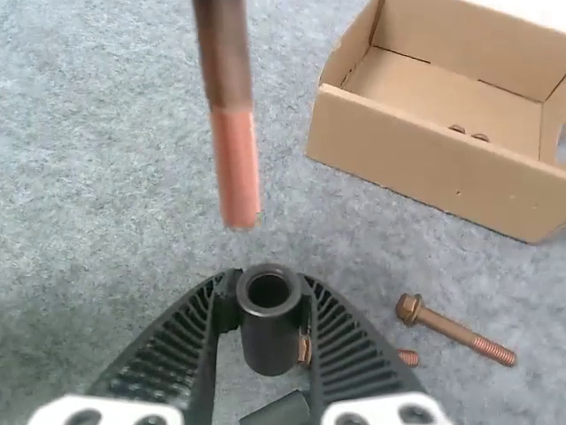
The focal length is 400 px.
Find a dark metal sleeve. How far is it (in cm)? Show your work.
Location: (268, 289)
Opposite edges: (241, 320), (300, 320)
Span in pixels = 300 - 241 = 59 px
True span ~ 1.7 cm
Depth = focal length * true span / span in pixels = 400 * 1.7 / 59 = 11.5 cm
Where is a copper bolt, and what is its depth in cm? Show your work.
Location: (411, 310)
Opposite edges: (399, 301), (505, 365)
Span in pixels = sqrt((505 - 399)**2 + (365 - 301)**2) = 124 px
True span ~ 7.4 cm
Depth = focal length * true span / span in pixels = 400 * 7.4 / 124 = 23.9 cm
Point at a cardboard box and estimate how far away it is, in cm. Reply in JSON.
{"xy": [417, 68], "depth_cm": 40.4}
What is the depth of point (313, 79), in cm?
37.9
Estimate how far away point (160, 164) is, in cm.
29.9
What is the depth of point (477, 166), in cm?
26.0
